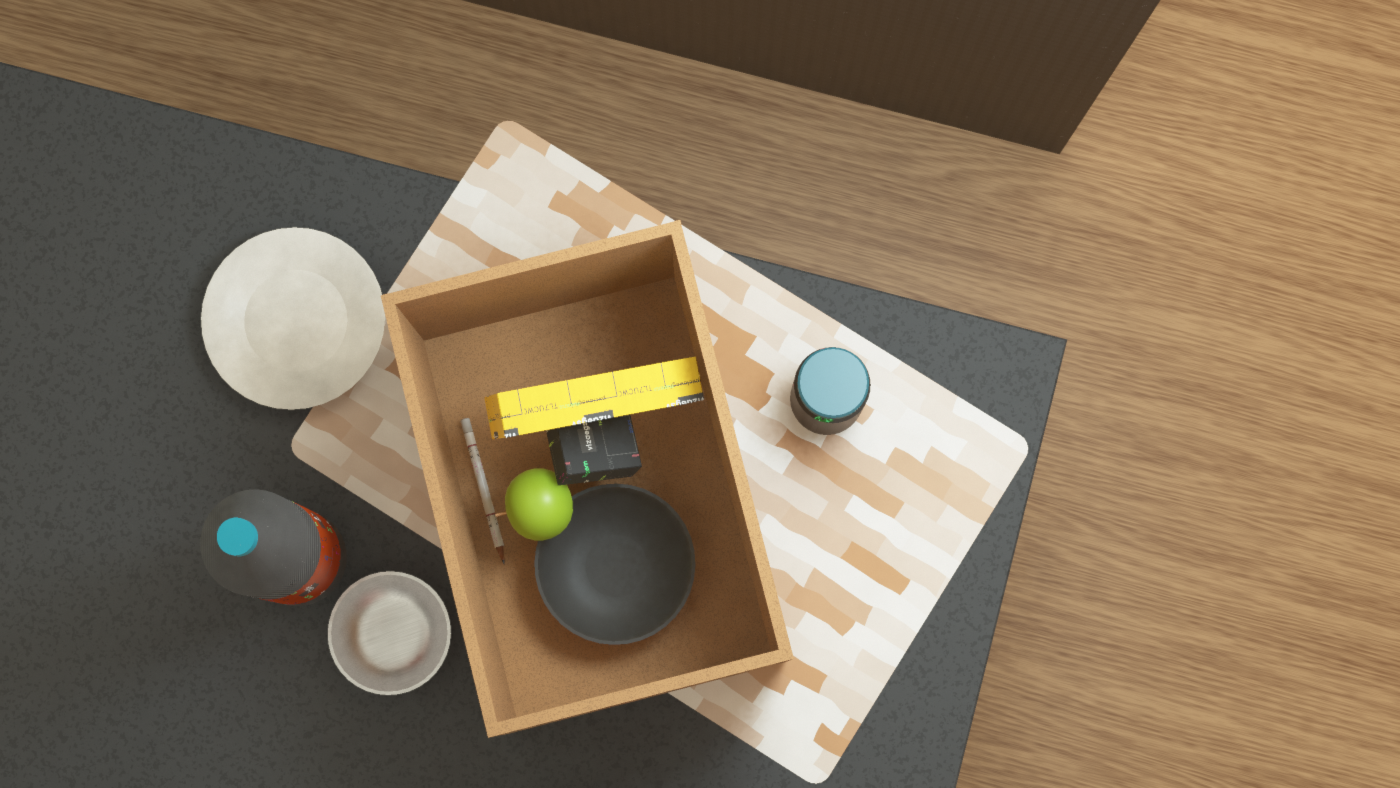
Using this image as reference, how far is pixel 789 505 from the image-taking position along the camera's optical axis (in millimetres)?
2293

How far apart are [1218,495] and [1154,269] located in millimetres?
284

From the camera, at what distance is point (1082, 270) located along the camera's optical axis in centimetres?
303.0

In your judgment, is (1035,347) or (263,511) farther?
(1035,347)

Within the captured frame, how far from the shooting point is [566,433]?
2184 millimetres

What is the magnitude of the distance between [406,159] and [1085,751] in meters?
1.087

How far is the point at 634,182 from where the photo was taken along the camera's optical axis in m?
3.044

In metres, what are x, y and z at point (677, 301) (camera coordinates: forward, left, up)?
(2.313, 0.021, 0.086)

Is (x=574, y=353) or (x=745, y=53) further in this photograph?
(x=745, y=53)

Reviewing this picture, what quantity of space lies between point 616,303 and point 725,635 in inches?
12.71

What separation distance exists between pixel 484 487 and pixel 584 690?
0.678 ft

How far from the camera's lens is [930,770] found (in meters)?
2.264

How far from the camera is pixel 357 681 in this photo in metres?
2.248

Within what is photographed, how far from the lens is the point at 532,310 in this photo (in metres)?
2.297

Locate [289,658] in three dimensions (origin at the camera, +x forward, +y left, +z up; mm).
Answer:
(2277, 375, -242)

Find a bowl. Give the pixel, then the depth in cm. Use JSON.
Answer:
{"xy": [389, 633], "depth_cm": 227.6}

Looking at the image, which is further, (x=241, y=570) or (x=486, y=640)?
(x=486, y=640)

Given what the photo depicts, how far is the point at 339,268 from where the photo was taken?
2.309 m
